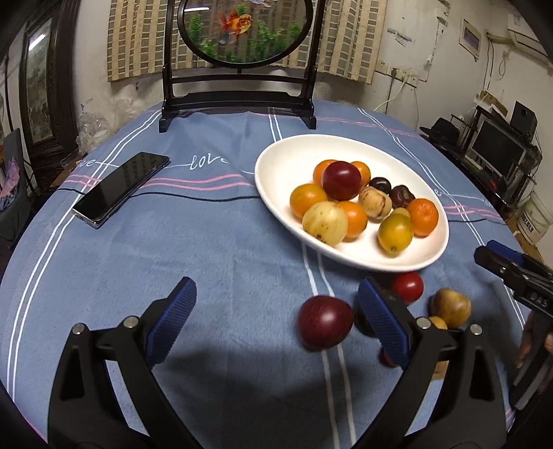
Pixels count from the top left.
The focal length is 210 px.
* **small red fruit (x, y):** 408,286
